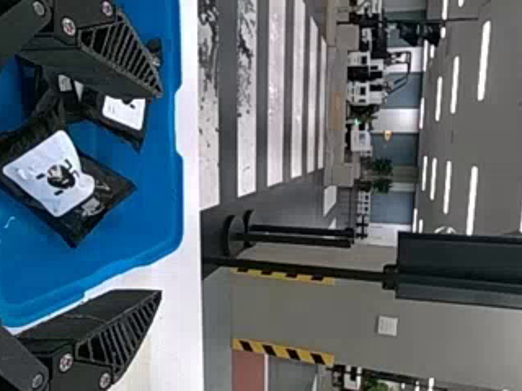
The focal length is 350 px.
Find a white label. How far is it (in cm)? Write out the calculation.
Position in the image: (48, 173)
Edge pixels: (33, 149), (71, 208)
Apparent size = √((71 - 33)² + (208 - 149)²) = 70 px
Actual size ≈ 6.1 cm
Depth = focal length × actual size / apparent size = 350 × 6.1 / 70 = 30.5 cm
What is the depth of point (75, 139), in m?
0.388
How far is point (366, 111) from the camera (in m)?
9.882
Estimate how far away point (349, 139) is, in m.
9.281
